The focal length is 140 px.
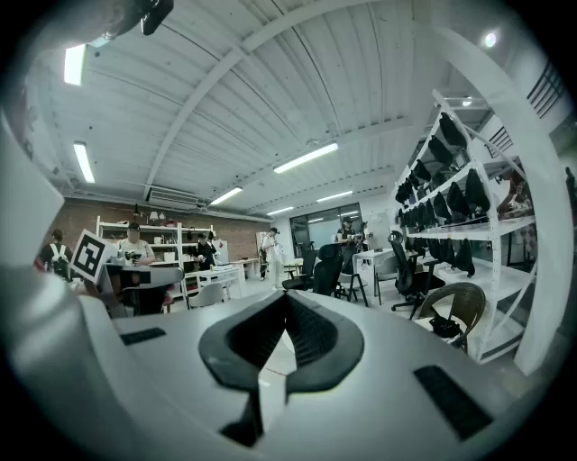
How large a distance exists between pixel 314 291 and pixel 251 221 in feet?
16.57

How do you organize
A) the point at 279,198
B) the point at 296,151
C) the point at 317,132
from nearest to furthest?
1. the point at 317,132
2. the point at 296,151
3. the point at 279,198

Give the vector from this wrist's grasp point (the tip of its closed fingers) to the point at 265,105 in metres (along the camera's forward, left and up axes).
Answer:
(1.309, 0.279, 1.604)

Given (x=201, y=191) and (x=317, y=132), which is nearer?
(x=317, y=132)

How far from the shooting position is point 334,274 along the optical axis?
4.544 feet

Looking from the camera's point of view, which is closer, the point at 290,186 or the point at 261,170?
the point at 261,170

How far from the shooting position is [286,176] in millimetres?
3362

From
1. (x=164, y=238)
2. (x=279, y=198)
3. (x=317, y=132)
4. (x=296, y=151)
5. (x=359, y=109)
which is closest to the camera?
(x=359, y=109)

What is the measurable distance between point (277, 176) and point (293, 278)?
2.45 metres

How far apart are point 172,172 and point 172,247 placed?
6.670 feet

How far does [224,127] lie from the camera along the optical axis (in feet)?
5.37

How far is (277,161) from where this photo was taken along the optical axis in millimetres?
2709

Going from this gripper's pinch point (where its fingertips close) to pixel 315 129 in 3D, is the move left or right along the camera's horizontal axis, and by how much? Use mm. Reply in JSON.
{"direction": "right", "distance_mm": 449}

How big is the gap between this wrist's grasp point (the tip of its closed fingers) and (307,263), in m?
2.51

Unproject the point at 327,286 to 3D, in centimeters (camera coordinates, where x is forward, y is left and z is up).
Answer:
(132.0, -41.9, -64.5)

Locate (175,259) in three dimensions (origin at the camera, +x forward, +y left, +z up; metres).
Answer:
(2.841, 2.866, -0.885)

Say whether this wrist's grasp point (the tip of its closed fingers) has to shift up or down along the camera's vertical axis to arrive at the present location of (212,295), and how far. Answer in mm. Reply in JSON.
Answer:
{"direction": "down", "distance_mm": 817}

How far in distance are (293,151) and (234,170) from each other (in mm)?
1348

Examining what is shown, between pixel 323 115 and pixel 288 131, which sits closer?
pixel 323 115

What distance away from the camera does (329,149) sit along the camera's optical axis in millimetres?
1929

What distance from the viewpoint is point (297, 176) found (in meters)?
3.49

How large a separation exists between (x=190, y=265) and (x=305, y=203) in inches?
162.33

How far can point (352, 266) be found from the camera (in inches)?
103.77

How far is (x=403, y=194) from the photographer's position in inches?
67.17

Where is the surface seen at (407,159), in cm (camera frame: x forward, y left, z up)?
(273.2, -319.5, 175.5)

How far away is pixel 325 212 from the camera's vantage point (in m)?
5.05

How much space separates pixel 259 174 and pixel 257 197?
1.66m
